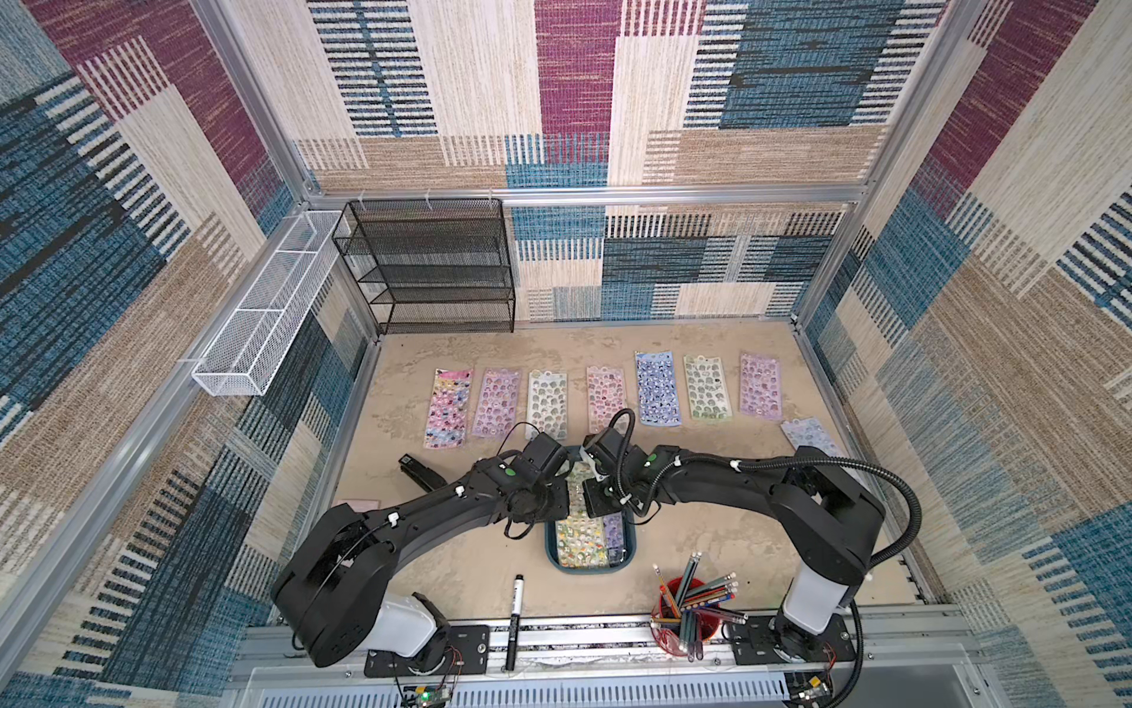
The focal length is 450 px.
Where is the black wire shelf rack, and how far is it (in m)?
(422, 265), 1.118 m
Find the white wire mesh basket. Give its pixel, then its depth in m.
(249, 351), 0.721 m
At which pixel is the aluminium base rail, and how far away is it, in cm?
(593, 665), 74.0 cm
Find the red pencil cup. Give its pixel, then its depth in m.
(684, 616), 0.716 m
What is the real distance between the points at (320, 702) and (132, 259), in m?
0.704
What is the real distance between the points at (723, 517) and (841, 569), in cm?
43.2
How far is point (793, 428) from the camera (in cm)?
101.9
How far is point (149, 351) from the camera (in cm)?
60.1
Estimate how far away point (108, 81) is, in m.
0.554
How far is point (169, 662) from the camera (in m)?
0.625
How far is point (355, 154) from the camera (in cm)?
89.3
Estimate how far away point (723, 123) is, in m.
0.861
